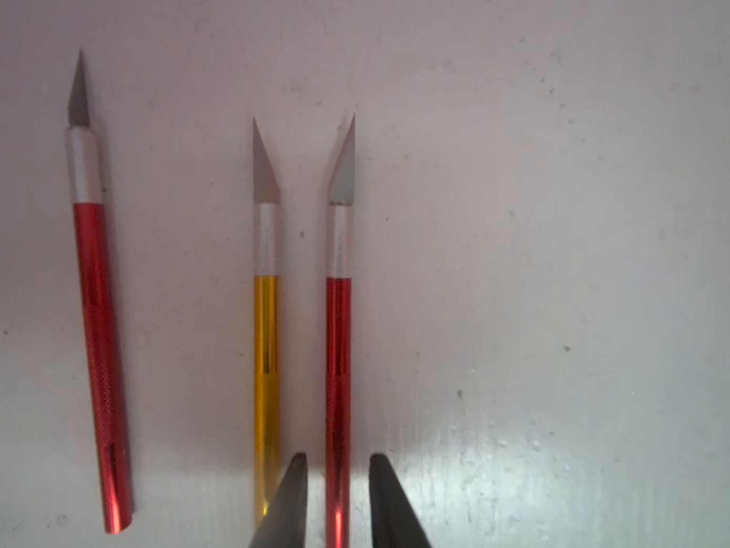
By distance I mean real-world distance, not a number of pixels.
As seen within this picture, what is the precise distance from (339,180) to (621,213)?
0.085 meters

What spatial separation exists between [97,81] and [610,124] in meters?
0.152

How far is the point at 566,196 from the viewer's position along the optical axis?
110 mm

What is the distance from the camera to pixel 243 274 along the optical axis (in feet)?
0.345

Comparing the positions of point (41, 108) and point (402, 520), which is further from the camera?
point (41, 108)

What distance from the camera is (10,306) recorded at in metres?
0.100

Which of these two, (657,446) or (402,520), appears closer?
(402,520)

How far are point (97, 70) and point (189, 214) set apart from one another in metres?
0.048

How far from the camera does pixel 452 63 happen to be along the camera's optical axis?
106 millimetres

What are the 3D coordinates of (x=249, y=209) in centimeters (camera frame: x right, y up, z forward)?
(-3.5, 1.8, 10.4)

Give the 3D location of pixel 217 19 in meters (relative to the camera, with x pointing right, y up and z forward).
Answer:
(-0.043, 0.070, 0.100)

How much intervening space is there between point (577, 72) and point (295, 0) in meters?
0.085

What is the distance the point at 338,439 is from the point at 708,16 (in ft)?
0.522

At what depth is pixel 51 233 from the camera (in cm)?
10.0

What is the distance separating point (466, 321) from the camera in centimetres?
11.0

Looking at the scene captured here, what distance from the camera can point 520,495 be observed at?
115 millimetres

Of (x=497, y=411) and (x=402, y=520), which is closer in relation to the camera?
(x=402, y=520)

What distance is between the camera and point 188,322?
0.343 ft

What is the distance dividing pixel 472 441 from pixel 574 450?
0.105ft

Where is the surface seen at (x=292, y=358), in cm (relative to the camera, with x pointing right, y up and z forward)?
(-2.3, -2.5, 10.7)

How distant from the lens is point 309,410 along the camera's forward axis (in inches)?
4.28
